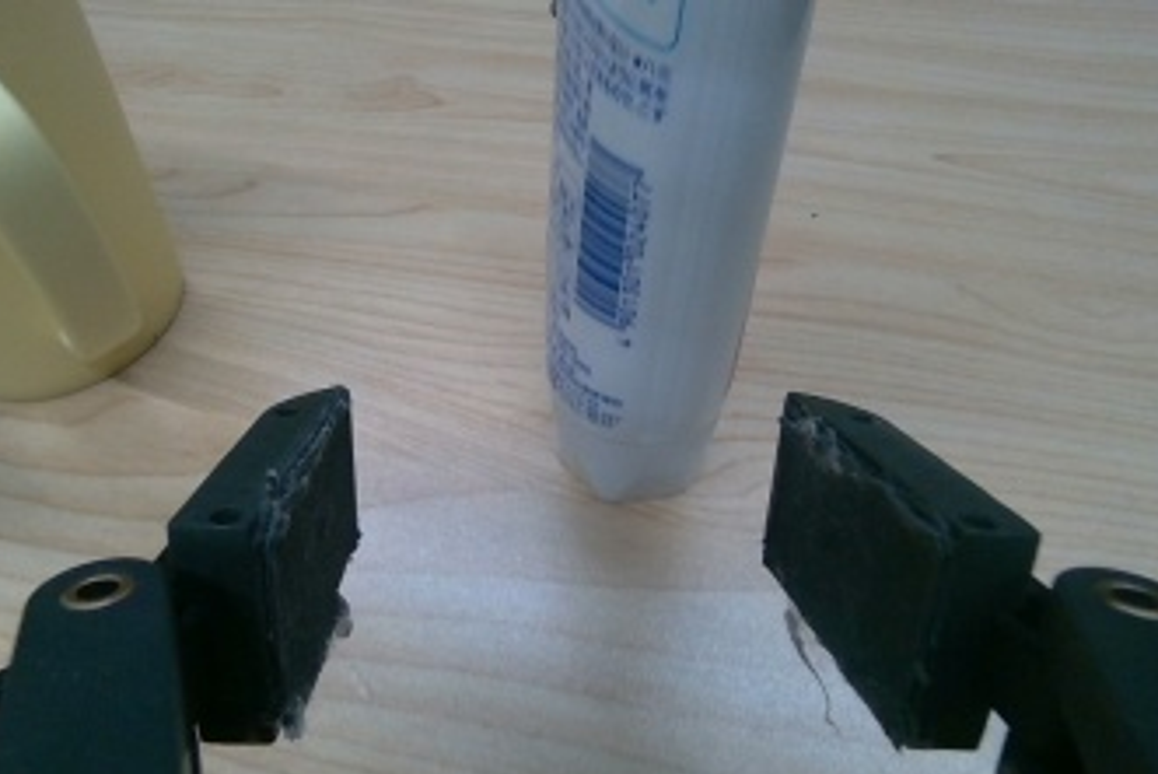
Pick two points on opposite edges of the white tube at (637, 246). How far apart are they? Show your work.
Real span ≈ 3.4 cm
Edge pixels: (551, 243), (757, 252)
Apparent span = √((757 − 551)² + (252 − 243)²) = 206 px
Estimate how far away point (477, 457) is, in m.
0.186
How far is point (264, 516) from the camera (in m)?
0.073
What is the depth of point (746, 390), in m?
0.192
